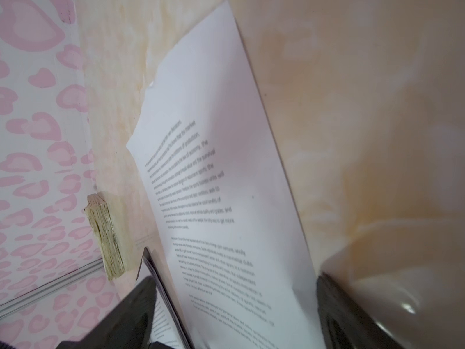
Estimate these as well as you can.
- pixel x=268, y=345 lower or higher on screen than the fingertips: lower
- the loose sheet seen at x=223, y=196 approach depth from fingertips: 2.1 inches
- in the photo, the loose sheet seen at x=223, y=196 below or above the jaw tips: above
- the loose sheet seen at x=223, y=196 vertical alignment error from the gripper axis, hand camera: up by 0.5 inches
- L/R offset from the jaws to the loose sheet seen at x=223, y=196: left by 0.3 inches
